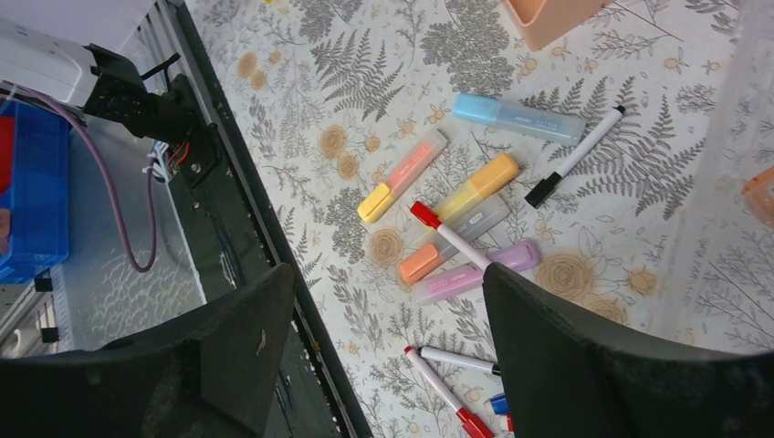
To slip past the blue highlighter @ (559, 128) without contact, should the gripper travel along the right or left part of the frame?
Left.
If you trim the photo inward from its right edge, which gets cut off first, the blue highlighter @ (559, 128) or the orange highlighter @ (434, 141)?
The blue highlighter.
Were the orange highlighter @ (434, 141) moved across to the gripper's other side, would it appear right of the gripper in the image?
No.
